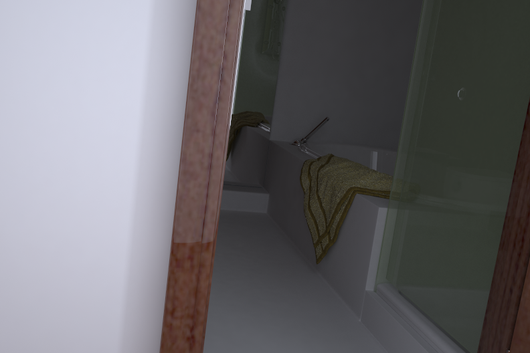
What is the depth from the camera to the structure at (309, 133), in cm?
378.0
